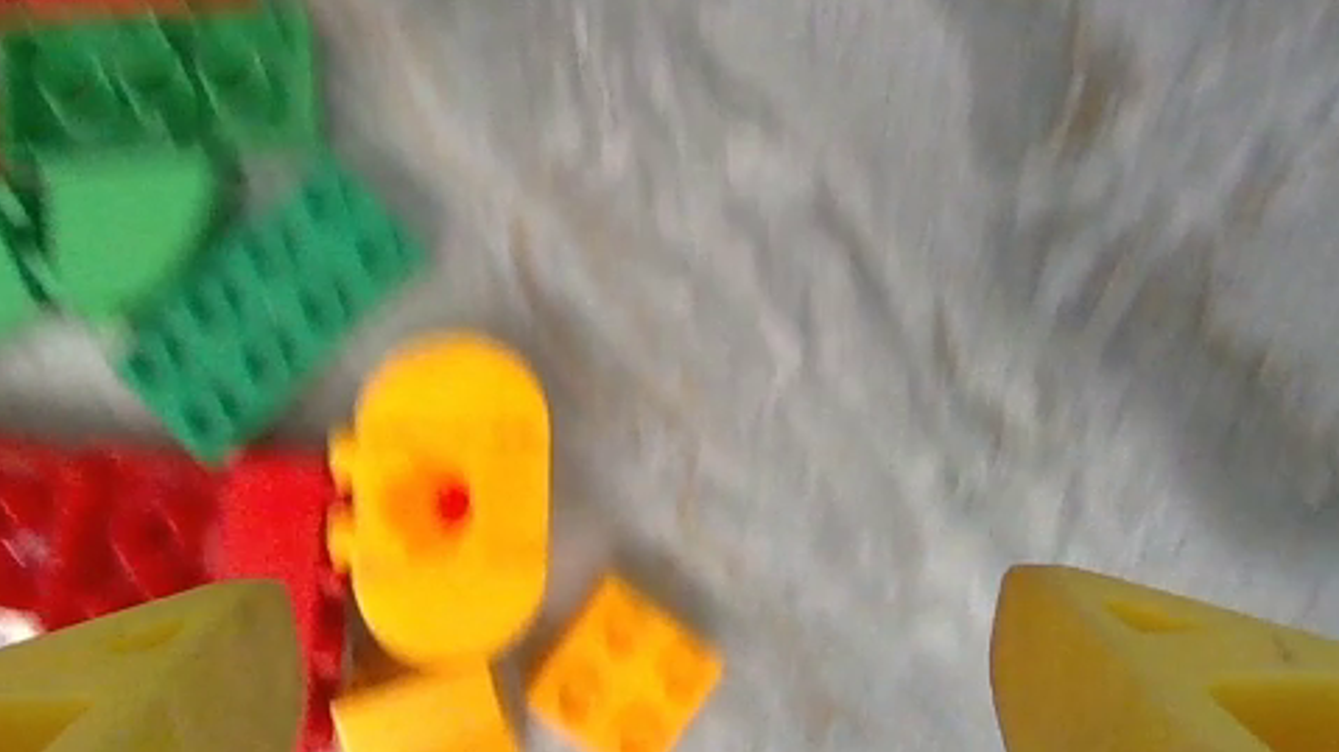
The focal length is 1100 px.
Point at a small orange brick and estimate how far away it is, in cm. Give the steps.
Position in the image: (624, 672)
Edge pixels: (576, 748), (670, 616)
Size in the image = √((670 - 576)² + (748 - 616)²) = 162 px
True size ≈ 3.3 cm
Distance from the camera = focal length × true size / size in the image = 1100 × 3.3 / 162 = 22.4 cm
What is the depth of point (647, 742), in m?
0.229
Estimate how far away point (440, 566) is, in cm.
21.7
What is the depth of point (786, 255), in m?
0.264
